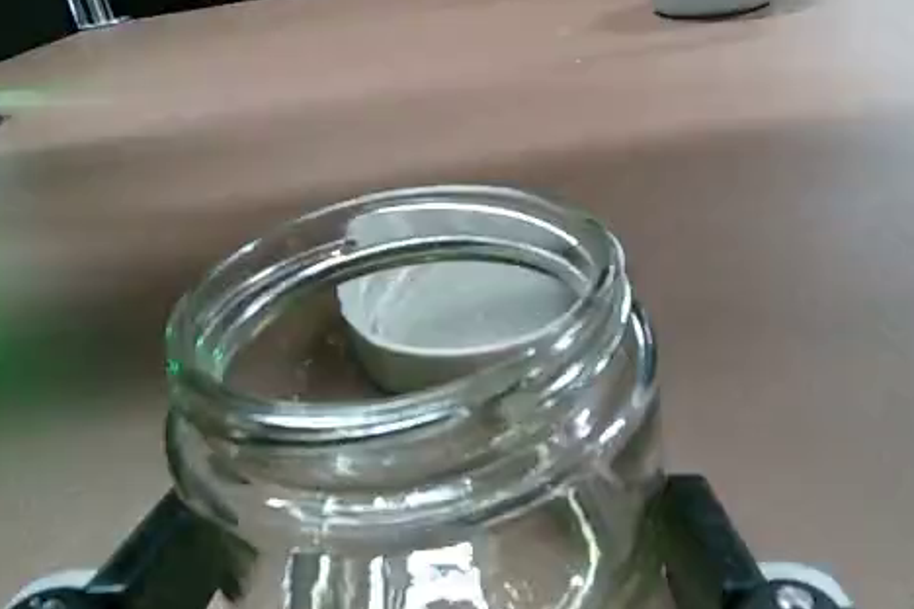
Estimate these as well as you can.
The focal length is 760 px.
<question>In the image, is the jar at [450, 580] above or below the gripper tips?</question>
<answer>below</answer>
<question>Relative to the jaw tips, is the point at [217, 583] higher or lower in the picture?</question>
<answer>lower</answer>
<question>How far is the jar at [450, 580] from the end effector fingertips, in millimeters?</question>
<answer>42</answer>
